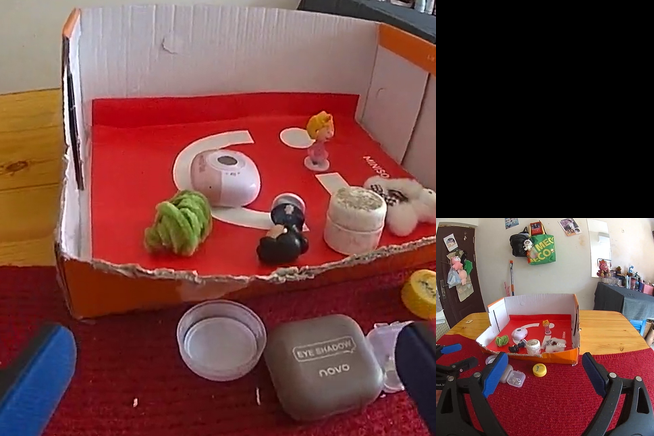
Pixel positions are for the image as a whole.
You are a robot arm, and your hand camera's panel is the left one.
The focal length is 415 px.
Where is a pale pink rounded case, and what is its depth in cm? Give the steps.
Position in the image: (224, 176)
Endpoints: (190, 178), (260, 178)
Size in the image = 260 - 190 = 70 px
True size ≈ 4.5 cm
Depth = focal length × true size / size in the image = 415 × 4.5 / 70 = 26.7 cm
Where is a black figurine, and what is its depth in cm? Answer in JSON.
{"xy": [284, 239], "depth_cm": 22.0}
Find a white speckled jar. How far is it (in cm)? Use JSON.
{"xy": [355, 218], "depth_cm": 23.0}
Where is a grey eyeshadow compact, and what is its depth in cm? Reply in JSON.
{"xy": [322, 367], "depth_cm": 16.7}
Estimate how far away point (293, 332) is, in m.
0.180
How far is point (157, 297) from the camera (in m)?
0.185
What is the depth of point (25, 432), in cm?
7.4
